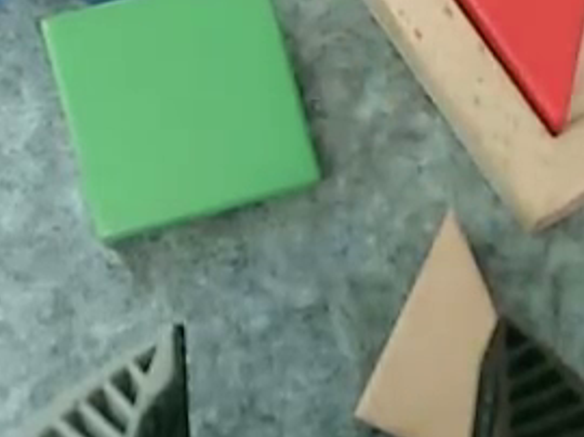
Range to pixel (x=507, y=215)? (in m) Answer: ~0.145 metres.
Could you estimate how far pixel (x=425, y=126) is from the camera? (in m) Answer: ~0.148 metres.
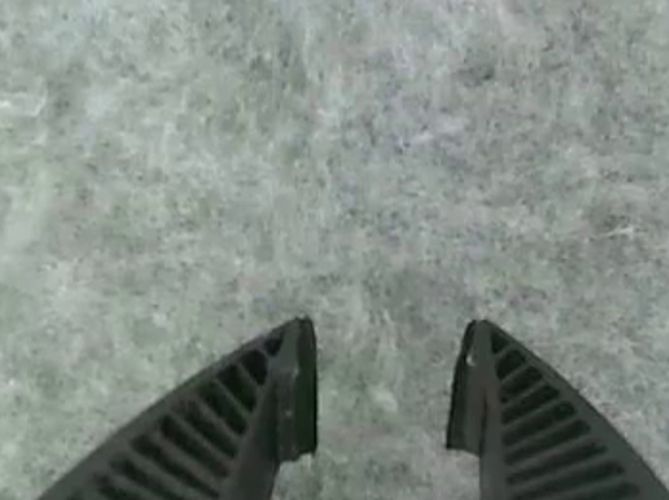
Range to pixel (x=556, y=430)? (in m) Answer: ~0.107 metres.
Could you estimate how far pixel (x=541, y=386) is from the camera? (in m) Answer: ~0.114 metres.
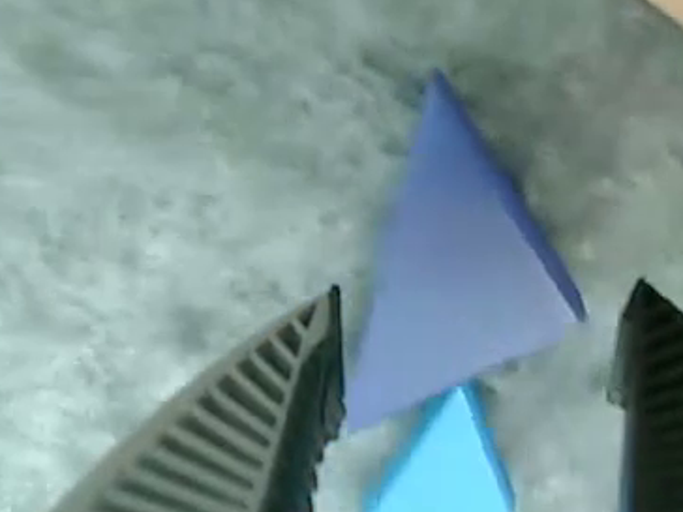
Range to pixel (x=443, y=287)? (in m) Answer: ~0.133 metres.
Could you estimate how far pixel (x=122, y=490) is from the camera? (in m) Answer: ~0.090 metres.
